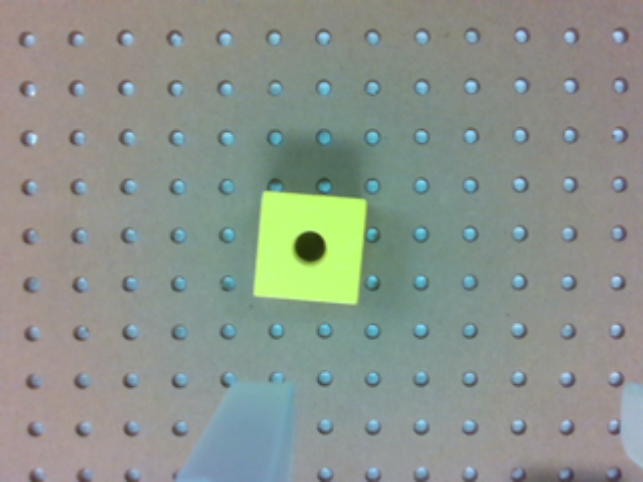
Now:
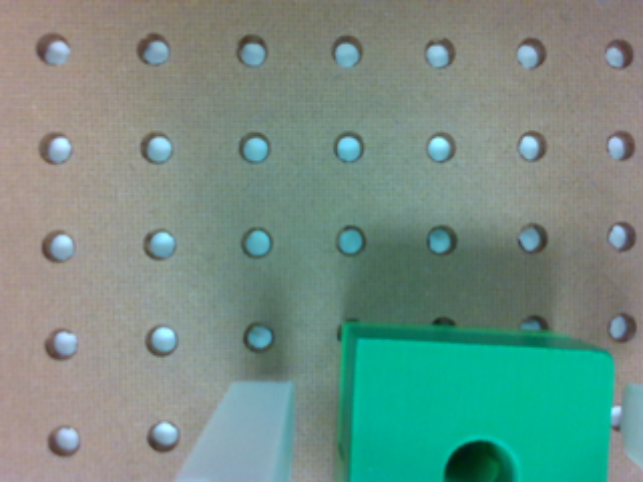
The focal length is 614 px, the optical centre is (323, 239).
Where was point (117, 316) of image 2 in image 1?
out of view
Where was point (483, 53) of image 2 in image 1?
[591, 379]
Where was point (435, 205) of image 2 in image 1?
[564, 457]
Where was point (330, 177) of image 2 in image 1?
[509, 442]
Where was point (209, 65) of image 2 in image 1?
[449, 385]
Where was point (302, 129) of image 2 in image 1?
[495, 417]
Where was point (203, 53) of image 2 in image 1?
[446, 379]
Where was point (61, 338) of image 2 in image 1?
out of view
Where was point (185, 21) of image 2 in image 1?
[437, 364]
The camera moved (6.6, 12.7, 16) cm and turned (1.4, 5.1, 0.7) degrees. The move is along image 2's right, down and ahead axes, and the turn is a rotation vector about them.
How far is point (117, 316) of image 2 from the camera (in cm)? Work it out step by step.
Match in image 1: out of view, so can't triangulate
Depth by eye ≈ 15.7 cm
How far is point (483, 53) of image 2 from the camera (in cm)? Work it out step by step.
Match in image 1: (591, 379)
Lens distortion: small
With the camera's turn undone = (591, 379) rotated by (-1.4, -5.1, -0.7) degrees = (531, 387)
Disparity in y = 387 - 53 = 334 px
Pixels from centre = 387 - 239 = 148 px
Depth = (focal length * move down - pixels from centre * move ahead) / disparity = (614 * 12.7 - 148 * 16) / 334 = (7797.8 - 2368) / 334 = 5429.8 / 334 = 16.3 cm
